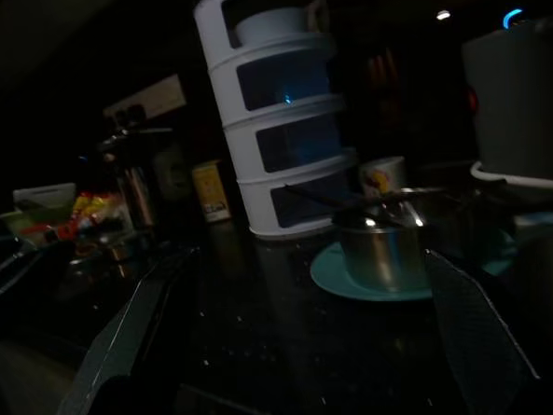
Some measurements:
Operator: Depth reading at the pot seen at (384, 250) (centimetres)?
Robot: 36.4
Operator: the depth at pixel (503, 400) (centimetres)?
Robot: 6.9
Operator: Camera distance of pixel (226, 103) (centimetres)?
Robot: 62.6
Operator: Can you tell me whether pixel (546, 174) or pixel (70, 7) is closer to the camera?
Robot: pixel (546, 174)
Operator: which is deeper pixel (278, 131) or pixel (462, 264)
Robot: pixel (278, 131)
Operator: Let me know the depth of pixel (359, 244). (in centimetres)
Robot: 38.3
